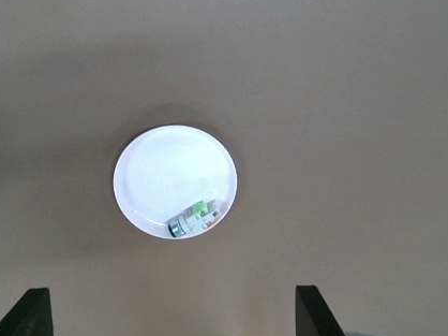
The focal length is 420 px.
Q: Do you know how wide the small silvery-green component @ (199, 217) is?
A: Best guess: 39 mm.
Q: What is the length of the small silvery-green component @ (199, 217) at its widest or tallest, whichever is longer?
A: About 82 mm, I think.
Q: Distance of the small silvery-green component @ (199, 217) from the lens?
A: Roughly 624 mm.
